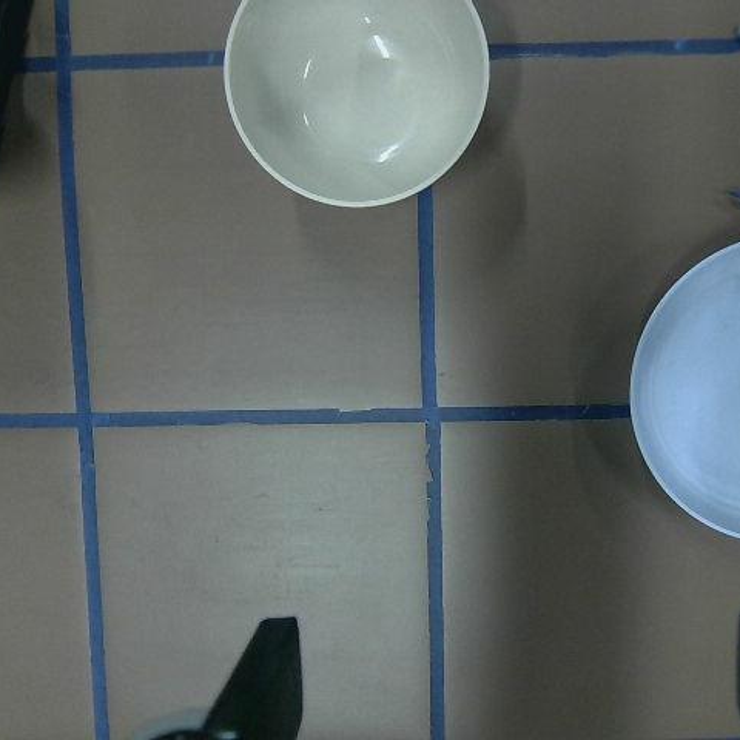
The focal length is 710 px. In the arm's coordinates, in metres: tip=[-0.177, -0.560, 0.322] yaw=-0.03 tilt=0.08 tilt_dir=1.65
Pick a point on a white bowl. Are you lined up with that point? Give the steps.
White bowl: at (356, 96)
Where the gripper would land: (485, 438)
Gap right in the picture: about -0.080 m
Gap up in the picture: about 0.228 m
Picture right, in the arm's axes = (cos(yaw), sin(yaw)) = (cos(-0.03), sin(-0.03)) = (1.000, -0.030)
Picture up, in the arm's axes = (-sin(yaw), cos(yaw)) = (0.030, 1.000)
Move = gap right * picture right + gap up * picture up = -0.080 * (1.000, -0.030) + 0.228 * (0.030, 1.000) = (-0.073, 0.230) m
Target = tip + move = (-0.177, -0.560) + (-0.073, 0.230) = (-0.250, -0.330) m
Length of the move = sqrt((-0.073)^2 + 0.230^2) = 0.241 m
Lined up (within 0.02 m)? 0.241 >= 0.02, so no
